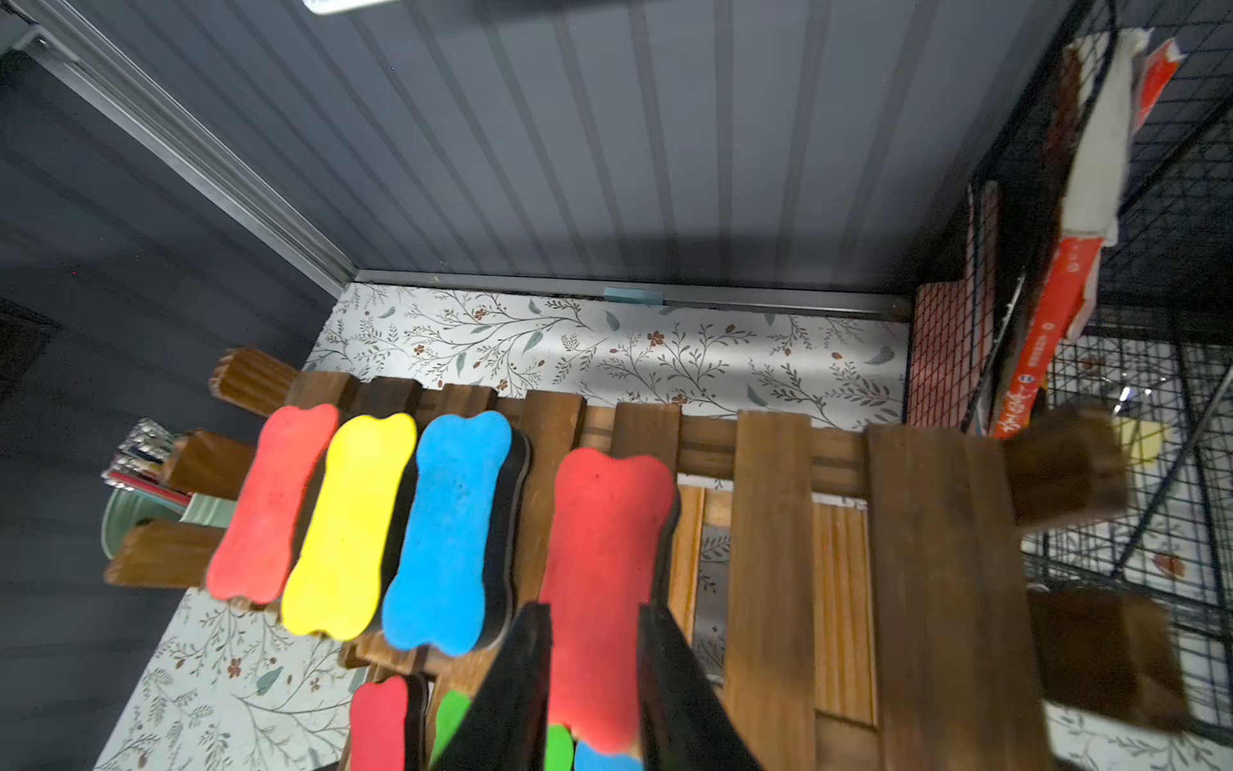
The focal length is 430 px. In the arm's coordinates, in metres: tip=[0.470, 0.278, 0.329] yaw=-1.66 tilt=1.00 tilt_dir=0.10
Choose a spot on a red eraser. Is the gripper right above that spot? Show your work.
Red eraser: pixel (250, 563)
Going straight down, the gripper lands at: (625, 626)
Offset right in the picture ≈ -0.140 m
Offset up in the picture ≈ 0.018 m
Picture right, in the arm's axes = (cos(yaw), sin(yaw)) = (cos(-1.66), sin(-1.66)) = (-0.089, -0.996)
Picture up, in the arm's axes = (-sin(yaw), cos(yaw)) = (0.996, -0.089)
Move = offset right × picture right + offset up × picture up = -0.140 × (-0.089, -0.996) + 0.018 × (0.996, -0.089) = (0.030, 0.138) m
Target = tip + move = (0.470, 0.278) + (0.030, 0.138) = (0.500, 0.416) m
Length of the move = √(0.030² + 0.138²) = 0.141 m
Lined up (within 0.02 m)? 0.141 ≥ 0.02, so no
